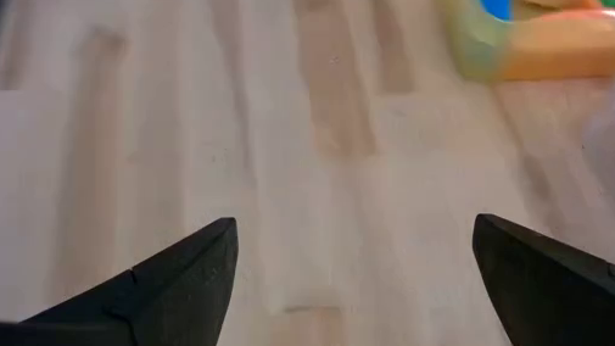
**Is the surface at <341, 291> out past 14 cm from the camera? Yes or no?**
Yes

**Please report the distance between the lens and the surface at <236, 293>. (in centimetres)**
23.4 cm

**Quick one: the surface at <490, 319> nearer the lens than the surface at <306, 168>? Yes or no?**
Yes

**Find the depth of the surface at <157, 31>. (in centimetres)**
32.4 cm

**Need depth of the surface at <446, 269> from the camera. (in centimetres)**
23.8 cm

**If I drew a straight line from the surface at <306, 168> to the surface at <341, 291>, how long would it be, in centimetres?**
8.4 cm

**Distance, the surface at <46, 333> to the surface at <157, 31>, in centimetres?**
32.2 cm

**Estimate the camera's range to the surface at <46, 333>. (in centimetres)**
4.5 cm

